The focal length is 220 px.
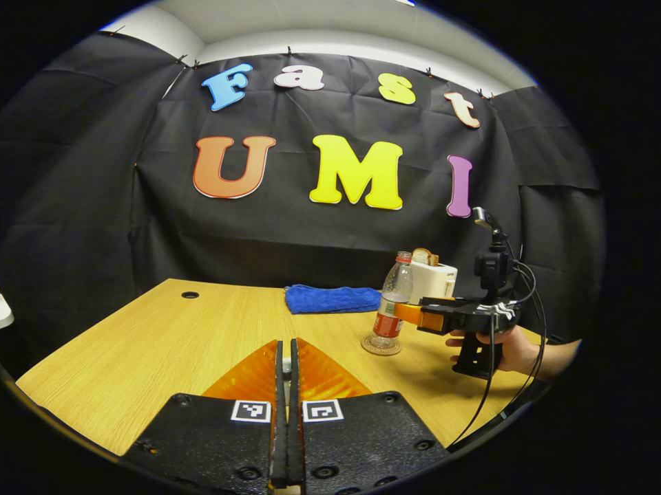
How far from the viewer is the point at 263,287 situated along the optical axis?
72.1 cm

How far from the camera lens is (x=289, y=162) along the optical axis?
0.702 m

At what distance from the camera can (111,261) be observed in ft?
1.596

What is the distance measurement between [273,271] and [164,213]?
48.1 centimetres

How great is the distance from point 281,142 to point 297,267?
0.514m

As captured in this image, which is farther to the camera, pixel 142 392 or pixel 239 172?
pixel 239 172

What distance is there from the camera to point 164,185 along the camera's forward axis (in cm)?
61.4

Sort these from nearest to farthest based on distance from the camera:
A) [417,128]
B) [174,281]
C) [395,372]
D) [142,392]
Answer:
[142,392]
[395,372]
[174,281]
[417,128]

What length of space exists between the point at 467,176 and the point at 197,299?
3.715 ft

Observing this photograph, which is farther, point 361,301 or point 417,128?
point 417,128

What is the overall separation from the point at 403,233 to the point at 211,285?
0.703 meters

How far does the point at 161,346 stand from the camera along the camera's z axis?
0.849 ft

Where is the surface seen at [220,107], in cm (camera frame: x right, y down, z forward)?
(-41.4, -67.5, 65.3)

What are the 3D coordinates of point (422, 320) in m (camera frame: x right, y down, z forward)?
(0.136, 0.114, 0.280)

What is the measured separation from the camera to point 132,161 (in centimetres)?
53.2

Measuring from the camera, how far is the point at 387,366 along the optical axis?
336mm

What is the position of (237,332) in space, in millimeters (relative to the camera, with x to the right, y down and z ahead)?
(-182, 198, 385)

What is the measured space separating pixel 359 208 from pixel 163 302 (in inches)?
27.28

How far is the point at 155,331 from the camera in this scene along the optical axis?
0.980ft

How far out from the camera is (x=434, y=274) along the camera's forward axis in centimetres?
58.2

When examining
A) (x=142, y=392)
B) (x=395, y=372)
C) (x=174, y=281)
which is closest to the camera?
(x=142, y=392)

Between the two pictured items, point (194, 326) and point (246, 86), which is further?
point (246, 86)

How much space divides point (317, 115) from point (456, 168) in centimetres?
61.8
